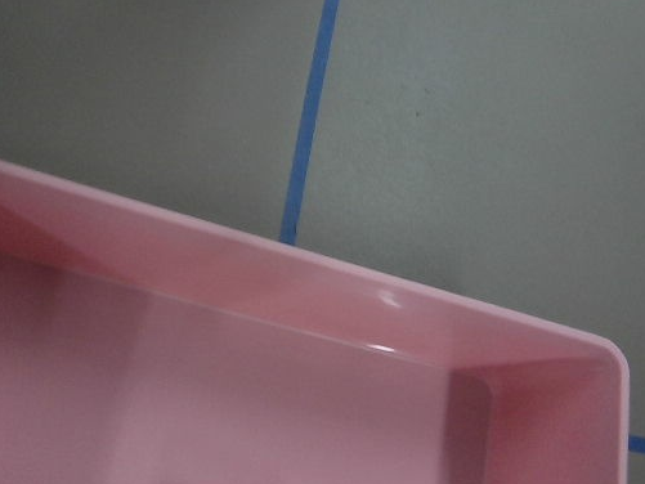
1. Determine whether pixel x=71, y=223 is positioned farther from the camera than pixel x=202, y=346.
No
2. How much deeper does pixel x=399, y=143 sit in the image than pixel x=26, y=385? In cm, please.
10.5
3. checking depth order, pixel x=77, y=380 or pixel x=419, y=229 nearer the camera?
pixel x=77, y=380
